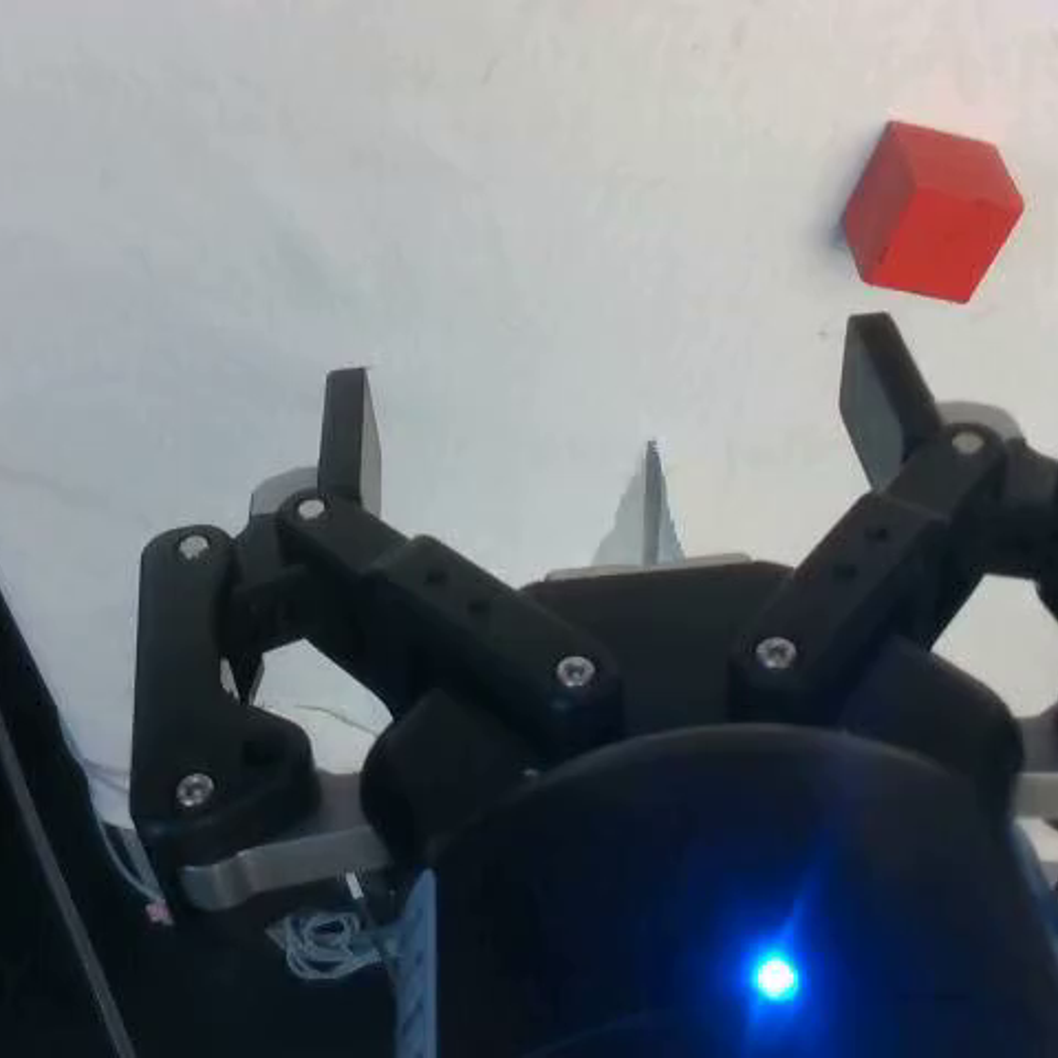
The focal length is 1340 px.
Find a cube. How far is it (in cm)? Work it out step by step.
Position in the image: (929, 210)
Opposite edges: (850, 193), (1011, 234)
Apparent size = sqrt((1011 - 850)^2 + (234 - 193)^2) = 166 px
Actual size: about 7.0 cm
Depth = focal length * actual size / apparent size = 1340 * 7.0 / 166 = 56.5 cm
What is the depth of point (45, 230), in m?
0.61
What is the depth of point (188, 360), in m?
0.67
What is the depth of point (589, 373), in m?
0.67
